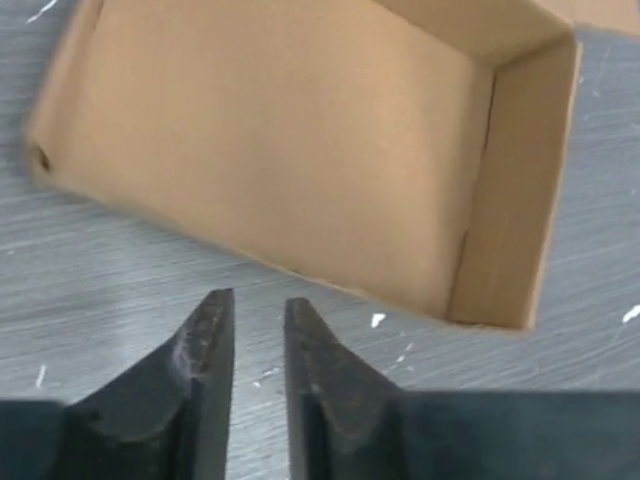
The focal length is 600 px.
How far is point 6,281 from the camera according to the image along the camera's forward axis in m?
0.25

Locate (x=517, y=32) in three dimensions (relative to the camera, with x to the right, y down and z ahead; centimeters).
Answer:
(12.2, -12.9, 37.9)

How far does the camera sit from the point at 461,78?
15.85 inches

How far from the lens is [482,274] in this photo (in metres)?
0.36

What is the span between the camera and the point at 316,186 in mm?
338

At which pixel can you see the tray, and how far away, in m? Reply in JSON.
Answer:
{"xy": [291, 138], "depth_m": 0.333}

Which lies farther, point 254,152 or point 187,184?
point 254,152

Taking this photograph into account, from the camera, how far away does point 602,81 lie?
47.5 cm

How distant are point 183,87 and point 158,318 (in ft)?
0.39

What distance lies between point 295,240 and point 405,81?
5.16 inches

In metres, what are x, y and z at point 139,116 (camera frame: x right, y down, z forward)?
(-0.089, -0.061, 0.286)

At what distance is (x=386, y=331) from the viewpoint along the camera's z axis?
0.35 metres

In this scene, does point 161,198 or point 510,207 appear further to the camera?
point 510,207

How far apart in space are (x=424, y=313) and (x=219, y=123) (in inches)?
6.55

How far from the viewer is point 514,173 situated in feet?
1.22

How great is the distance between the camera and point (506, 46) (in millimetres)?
393

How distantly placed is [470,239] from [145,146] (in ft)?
0.69

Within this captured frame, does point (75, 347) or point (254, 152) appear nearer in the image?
point (75, 347)
